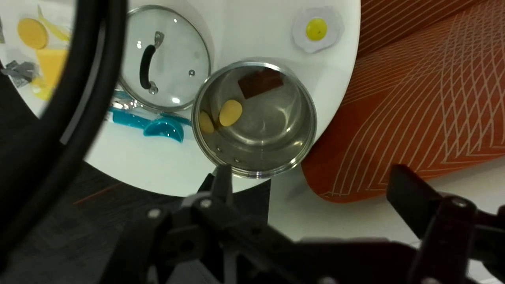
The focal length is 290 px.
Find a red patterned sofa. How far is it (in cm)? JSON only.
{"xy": [418, 107], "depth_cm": 47.4}
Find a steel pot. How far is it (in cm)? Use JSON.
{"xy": [272, 146], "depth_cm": 50.5}
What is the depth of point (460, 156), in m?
0.42
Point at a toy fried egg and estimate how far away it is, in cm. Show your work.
Location: (317, 30)
Edge pixels: (293, 36), (341, 21)
Size in pixels = sqrt((341 - 293)^2 + (36 - 21)^2) = 50 px
True size ≈ 7.3 cm
Depth = focal length * true size / size in pixels = 290 * 7.3 / 50 = 42.3 cm
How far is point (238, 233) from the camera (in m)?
0.09
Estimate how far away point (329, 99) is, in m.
0.48
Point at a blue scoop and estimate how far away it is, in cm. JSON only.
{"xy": [164, 128], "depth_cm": 50.8}
